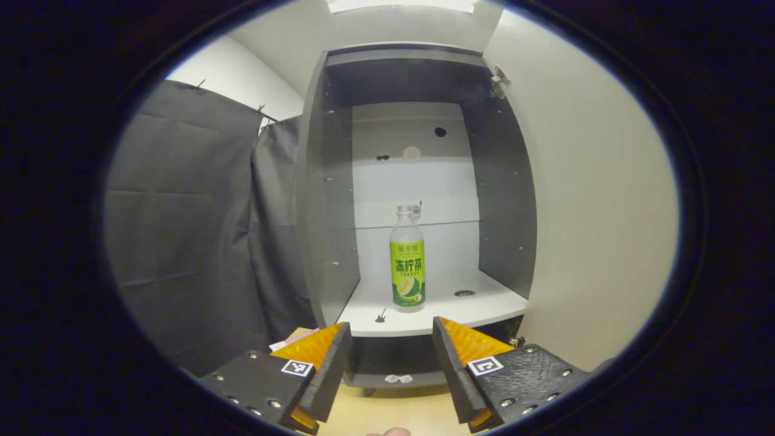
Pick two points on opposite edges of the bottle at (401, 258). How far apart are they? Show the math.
Real size ≈ 5.9 cm
Edge pixels: (390, 259), (423, 257)
Size in pixels = sqrt((423 - 390)^2 + (259 - 257)^2) = 33 px
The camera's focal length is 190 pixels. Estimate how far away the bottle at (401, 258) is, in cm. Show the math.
Depth = focal length * real size / size in pixels = 190 * 5.9 / 33 = 34.0 cm
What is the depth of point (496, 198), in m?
0.431
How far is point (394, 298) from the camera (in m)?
0.353
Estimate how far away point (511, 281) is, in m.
0.354
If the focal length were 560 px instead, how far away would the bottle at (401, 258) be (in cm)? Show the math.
Depth = focal length * real size / size in pixels = 560 * 5.9 / 33 = 100.1 cm
